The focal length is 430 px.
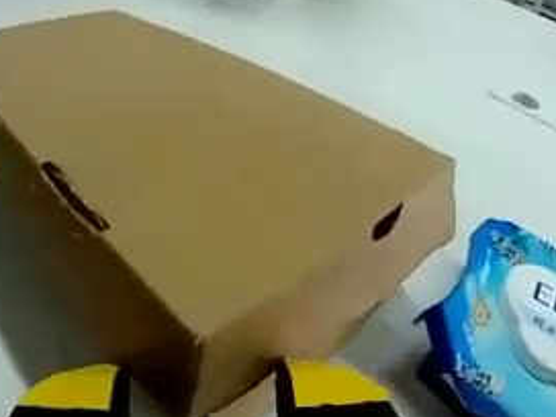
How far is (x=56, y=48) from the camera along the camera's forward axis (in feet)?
0.72

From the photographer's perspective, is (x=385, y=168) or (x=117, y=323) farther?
(x=385, y=168)

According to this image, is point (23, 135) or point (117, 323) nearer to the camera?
point (117, 323)

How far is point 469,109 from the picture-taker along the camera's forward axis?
0.42m

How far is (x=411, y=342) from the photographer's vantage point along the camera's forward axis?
223 mm

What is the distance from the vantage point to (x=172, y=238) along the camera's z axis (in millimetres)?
114

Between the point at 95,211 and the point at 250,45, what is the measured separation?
42.7cm

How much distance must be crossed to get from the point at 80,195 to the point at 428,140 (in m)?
0.32

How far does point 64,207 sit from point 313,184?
0.08 meters

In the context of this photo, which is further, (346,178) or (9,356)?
(9,356)

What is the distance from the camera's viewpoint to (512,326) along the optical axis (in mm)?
184

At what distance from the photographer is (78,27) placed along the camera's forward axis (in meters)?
0.25

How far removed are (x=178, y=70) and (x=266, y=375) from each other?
0.15 metres

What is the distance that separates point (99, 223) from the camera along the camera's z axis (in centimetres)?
11.2

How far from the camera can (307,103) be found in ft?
0.63

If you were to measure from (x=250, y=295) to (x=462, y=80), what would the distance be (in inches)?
18.40

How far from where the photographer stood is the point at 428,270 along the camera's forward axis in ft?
0.85

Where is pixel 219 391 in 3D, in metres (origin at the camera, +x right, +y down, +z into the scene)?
(-0.013, 0.047, 0.103)

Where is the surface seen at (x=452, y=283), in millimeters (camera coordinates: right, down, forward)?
(112, 48, 255)

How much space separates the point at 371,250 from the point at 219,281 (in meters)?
0.05

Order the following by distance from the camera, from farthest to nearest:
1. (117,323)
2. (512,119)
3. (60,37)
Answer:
(512,119), (60,37), (117,323)

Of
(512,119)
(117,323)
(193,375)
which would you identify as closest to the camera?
(193,375)

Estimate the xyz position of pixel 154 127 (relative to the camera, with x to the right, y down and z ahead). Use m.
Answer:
(-0.047, -0.031, 0.157)
